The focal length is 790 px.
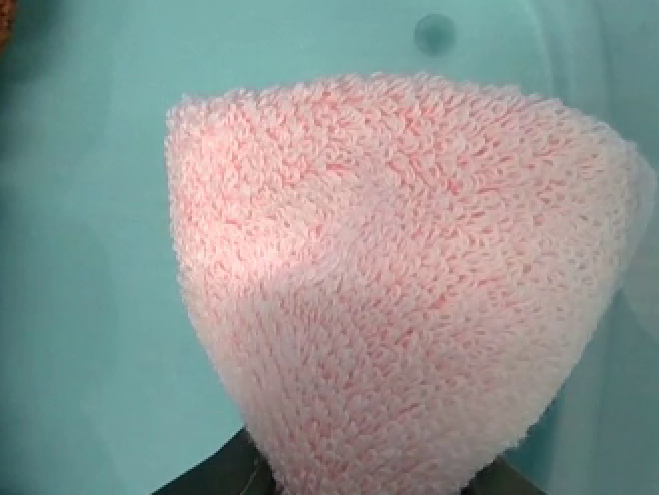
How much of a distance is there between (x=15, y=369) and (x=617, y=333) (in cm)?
14.3

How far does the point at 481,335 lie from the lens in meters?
0.094

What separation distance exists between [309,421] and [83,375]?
4.46 inches

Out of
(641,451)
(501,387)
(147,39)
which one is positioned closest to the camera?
(501,387)

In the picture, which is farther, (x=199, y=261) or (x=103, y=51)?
(x=103, y=51)

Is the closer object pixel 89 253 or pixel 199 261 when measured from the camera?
pixel 199 261

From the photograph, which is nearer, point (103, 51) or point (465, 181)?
point (465, 181)

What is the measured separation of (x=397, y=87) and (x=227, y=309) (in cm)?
3.5

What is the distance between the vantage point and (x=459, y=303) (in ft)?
0.308

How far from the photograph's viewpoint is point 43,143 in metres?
0.192

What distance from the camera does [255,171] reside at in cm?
10.1

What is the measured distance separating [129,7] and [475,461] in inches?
5.29

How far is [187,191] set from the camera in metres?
0.108

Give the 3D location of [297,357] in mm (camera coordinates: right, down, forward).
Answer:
(-4, 14, 96)

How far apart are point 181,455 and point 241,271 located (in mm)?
102

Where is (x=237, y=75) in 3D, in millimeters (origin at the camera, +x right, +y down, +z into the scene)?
(-20, -37, 179)

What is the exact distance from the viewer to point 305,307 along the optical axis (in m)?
0.096

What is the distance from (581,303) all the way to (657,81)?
0.080 m

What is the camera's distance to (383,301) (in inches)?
3.70

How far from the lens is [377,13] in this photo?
17.1cm

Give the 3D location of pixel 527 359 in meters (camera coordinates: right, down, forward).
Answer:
(0.025, 0.014, 0.096)

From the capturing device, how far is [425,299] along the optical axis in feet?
0.307

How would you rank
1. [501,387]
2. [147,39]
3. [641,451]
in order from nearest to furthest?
[501,387] < [641,451] < [147,39]
